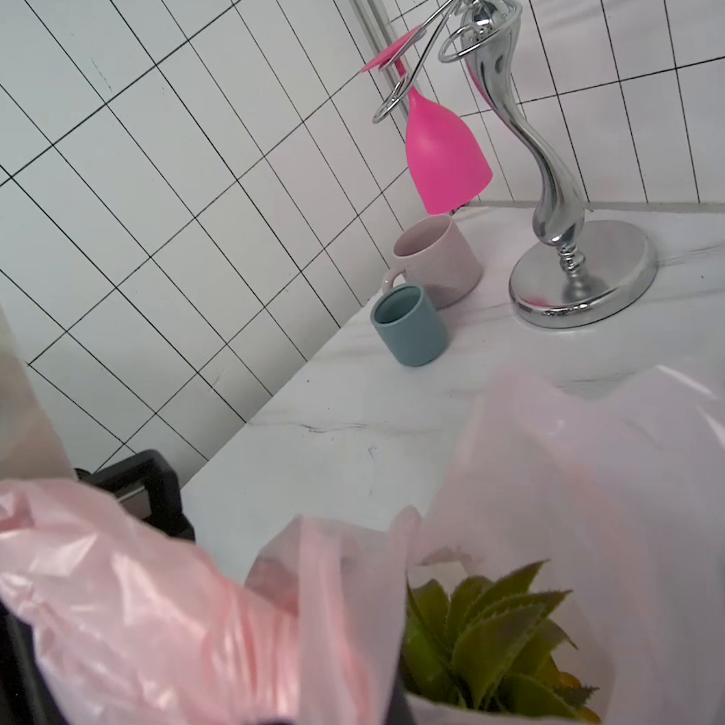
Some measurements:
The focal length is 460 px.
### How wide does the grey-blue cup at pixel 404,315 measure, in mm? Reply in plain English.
Something like 69 mm.

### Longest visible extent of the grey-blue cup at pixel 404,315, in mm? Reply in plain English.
Around 97 mm long.

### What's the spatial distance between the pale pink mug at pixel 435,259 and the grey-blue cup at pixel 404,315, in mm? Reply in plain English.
Roughly 79 mm.

